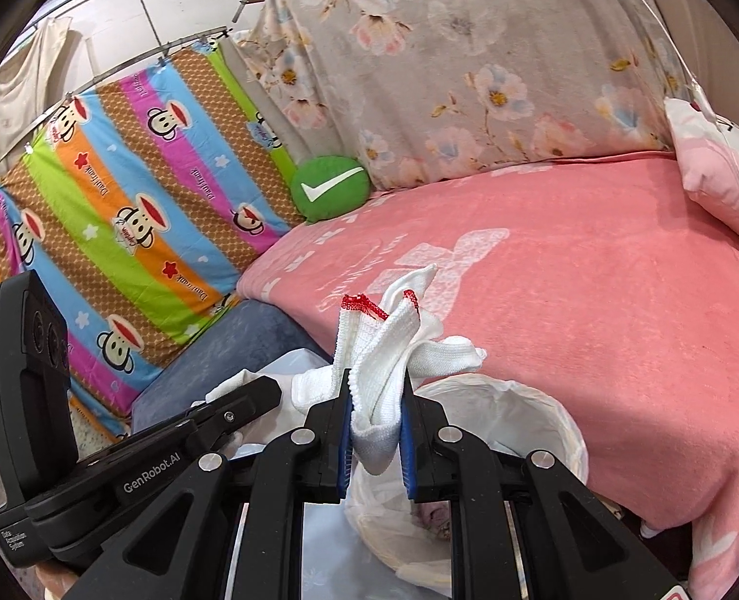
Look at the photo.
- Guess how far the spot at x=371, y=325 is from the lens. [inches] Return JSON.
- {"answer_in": 4.9}
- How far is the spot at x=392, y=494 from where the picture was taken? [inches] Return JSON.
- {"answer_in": 12.8}
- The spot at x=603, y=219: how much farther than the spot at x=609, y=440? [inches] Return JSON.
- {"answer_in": 7.0}
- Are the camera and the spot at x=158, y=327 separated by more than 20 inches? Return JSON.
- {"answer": true}
